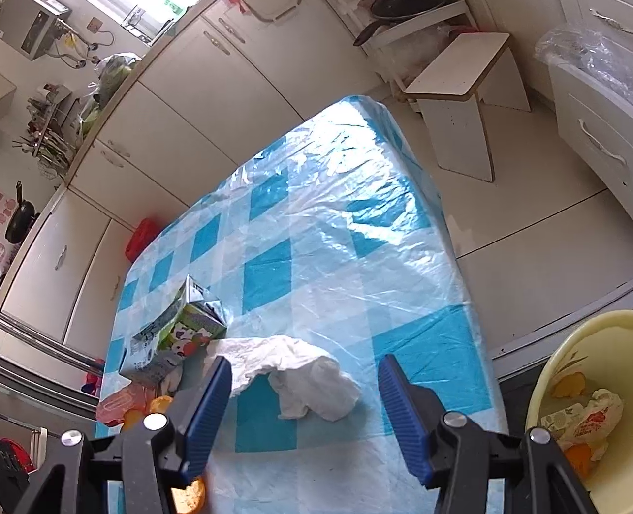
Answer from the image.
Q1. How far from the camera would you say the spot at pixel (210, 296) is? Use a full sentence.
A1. The range from the camera to the spot at pixel (210, 296) is 0.259 m.

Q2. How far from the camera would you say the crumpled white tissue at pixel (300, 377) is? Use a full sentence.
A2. The range from the camera to the crumpled white tissue at pixel (300, 377) is 0.148 m.

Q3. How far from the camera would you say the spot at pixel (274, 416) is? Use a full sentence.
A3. The range from the camera to the spot at pixel (274, 416) is 0.170 m.

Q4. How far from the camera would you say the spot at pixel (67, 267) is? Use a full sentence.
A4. The range from the camera to the spot at pixel (67, 267) is 1.052 m.

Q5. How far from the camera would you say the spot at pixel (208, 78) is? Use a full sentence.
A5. The range from the camera to the spot at pixel (208, 78) is 0.965 m.

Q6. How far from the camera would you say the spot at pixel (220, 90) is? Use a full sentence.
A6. The range from the camera to the spot at pixel (220, 90) is 1.013 m.

